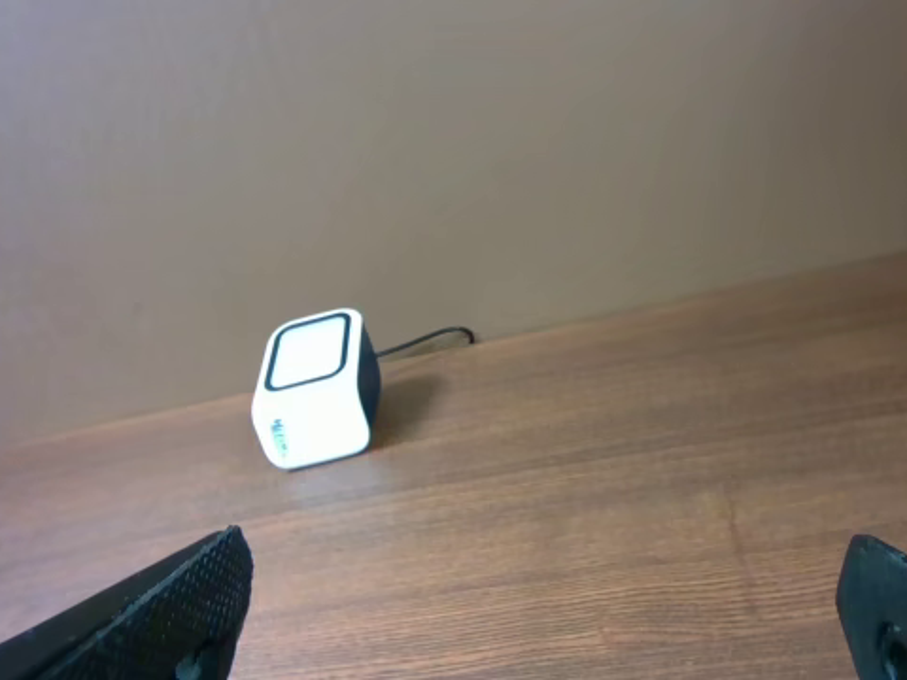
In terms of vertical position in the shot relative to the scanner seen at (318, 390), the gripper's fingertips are further down.
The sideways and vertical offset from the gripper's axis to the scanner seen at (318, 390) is 18.2 cm to the left and 16.8 cm down.
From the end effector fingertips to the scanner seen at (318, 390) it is 43.0 cm.
